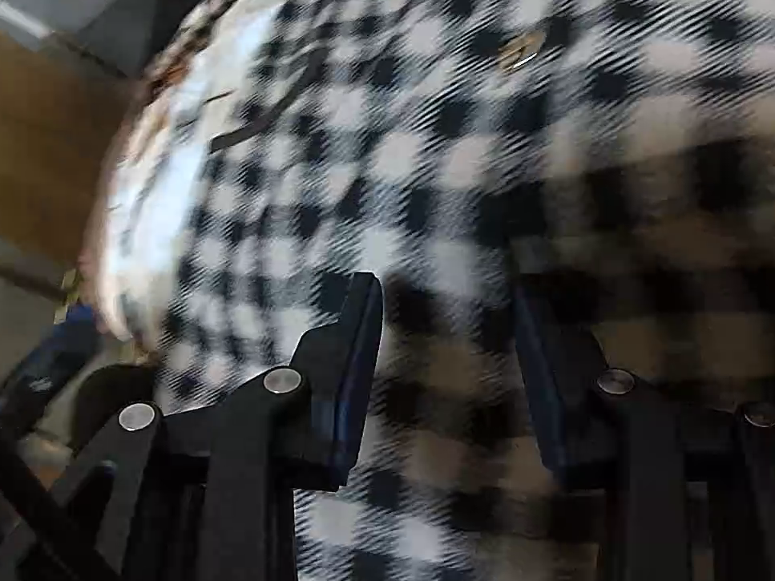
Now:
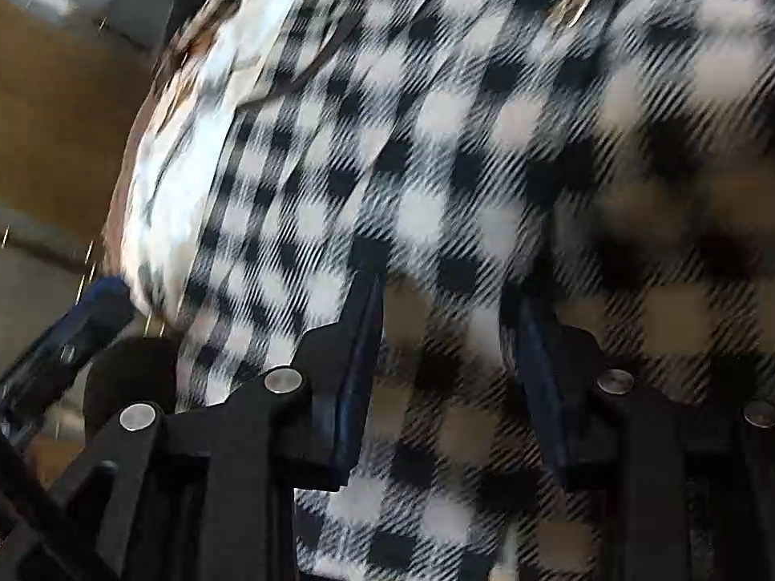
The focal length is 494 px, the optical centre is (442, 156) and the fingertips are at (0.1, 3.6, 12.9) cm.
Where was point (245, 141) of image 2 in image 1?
[218, 174]
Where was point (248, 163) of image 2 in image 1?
[221, 197]
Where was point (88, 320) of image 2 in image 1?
[59, 352]
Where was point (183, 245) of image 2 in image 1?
[160, 276]
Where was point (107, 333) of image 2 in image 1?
[81, 364]
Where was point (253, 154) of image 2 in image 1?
[226, 187]
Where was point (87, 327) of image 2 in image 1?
[60, 359]
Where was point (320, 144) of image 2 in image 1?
[291, 180]
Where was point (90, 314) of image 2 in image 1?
[62, 346]
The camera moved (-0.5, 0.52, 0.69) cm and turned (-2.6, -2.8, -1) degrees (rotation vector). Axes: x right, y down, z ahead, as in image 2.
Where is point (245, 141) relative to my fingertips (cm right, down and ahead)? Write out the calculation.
Match in image 1: (218, 174)
Lens distortion: too large to triangulate
Estimated depth ≈ 25.1 cm
Right of the camera ≈ -10.6 cm
Down from the camera ≈ -0.8 cm
From the fingertips = (right, down, depth) - fingertips = (-10.6, -0.8, 25.1) - (0.1, 3.6, 12.9) = (-10.7, -4.4, 12.2) cm
If I closed now, would that point be between the fingertips? no
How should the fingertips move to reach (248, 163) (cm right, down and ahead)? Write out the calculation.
Match in image 1: (221, 197)
Lens distortion: too large to triangulate
Estimated depth ≈ 23.7 cm
Right of the camera ≈ -9.9 cm
Down from the camera ≈ 0.4 cm
From the fingertips = (right, down, depth) - fingertips = (-9.9, 0.4, 23.7) - (0.1, 3.6, 12.9) = (-10.0, -3.2, 10.8) cm
If I closed now, would that point be between the fingertips? no
